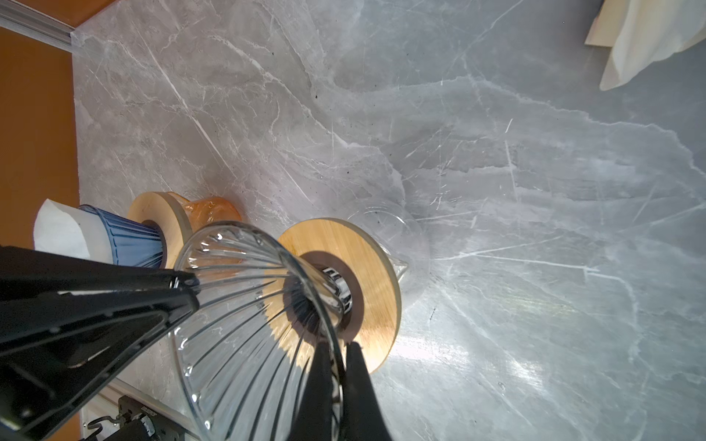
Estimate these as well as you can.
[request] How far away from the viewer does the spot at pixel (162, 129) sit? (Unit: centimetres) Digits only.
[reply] 42.4
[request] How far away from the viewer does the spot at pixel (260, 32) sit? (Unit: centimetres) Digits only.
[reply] 32.7
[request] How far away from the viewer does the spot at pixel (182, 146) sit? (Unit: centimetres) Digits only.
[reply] 40.3
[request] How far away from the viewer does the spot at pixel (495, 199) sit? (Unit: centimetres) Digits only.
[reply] 22.2
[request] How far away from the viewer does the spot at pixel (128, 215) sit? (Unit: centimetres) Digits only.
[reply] 29.2
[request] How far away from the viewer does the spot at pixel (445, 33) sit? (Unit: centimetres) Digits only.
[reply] 23.4
